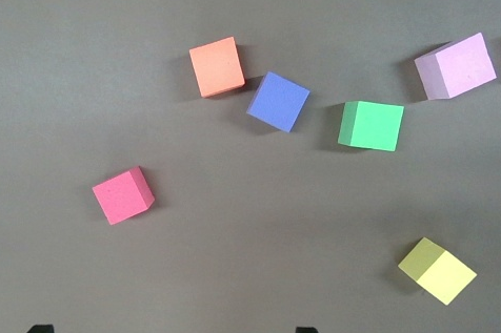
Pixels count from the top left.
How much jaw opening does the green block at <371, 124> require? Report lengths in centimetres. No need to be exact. 7
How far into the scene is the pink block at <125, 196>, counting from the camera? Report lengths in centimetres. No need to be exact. 57
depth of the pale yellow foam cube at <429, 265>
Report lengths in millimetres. 580
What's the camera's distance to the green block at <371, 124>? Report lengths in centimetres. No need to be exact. 54
